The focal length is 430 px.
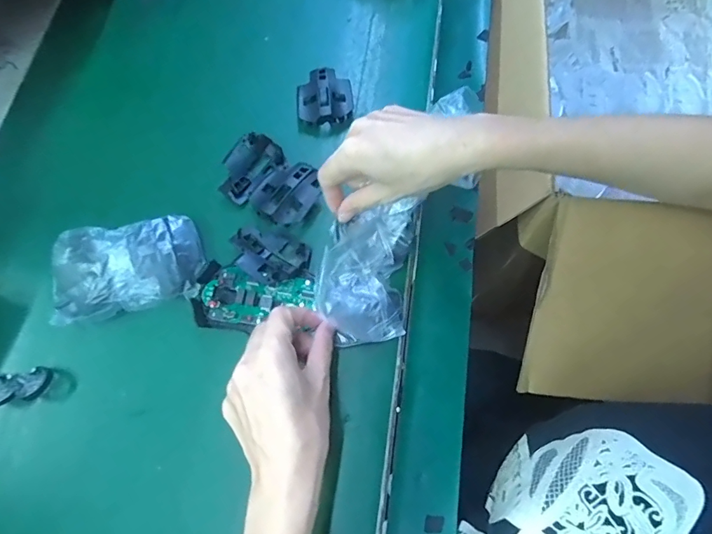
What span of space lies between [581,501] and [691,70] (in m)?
0.694

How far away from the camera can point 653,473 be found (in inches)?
7.92

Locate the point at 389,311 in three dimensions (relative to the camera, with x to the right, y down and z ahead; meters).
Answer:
(0.027, 0.036, 0.350)

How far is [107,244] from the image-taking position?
1.163 ft

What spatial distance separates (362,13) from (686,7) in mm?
545

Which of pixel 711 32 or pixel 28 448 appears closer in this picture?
pixel 28 448

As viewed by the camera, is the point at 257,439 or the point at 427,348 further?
the point at 427,348

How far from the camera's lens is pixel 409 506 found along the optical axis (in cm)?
31.9

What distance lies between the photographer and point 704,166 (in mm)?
258

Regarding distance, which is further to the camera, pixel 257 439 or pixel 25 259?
pixel 25 259

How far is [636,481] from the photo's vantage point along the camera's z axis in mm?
204

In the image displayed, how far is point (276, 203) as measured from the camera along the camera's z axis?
377 mm

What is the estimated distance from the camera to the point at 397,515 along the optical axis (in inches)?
12.46

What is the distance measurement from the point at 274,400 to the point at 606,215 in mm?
284

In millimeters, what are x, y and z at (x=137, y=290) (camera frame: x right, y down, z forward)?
(-175, 19, 354)

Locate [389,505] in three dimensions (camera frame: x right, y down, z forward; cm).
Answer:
(2.5, 17.8, 32.2)

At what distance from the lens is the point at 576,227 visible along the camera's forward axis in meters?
0.341

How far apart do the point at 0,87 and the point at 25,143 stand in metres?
0.057

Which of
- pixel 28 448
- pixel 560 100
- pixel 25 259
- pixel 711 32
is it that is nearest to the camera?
pixel 28 448

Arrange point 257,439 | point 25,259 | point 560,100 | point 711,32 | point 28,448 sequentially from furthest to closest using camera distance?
point 711,32 → point 560,100 → point 25,259 → point 28,448 → point 257,439

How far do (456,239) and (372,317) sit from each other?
0.107 metres

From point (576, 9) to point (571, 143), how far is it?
0.505m

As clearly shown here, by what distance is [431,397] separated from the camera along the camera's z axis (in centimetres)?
34.7
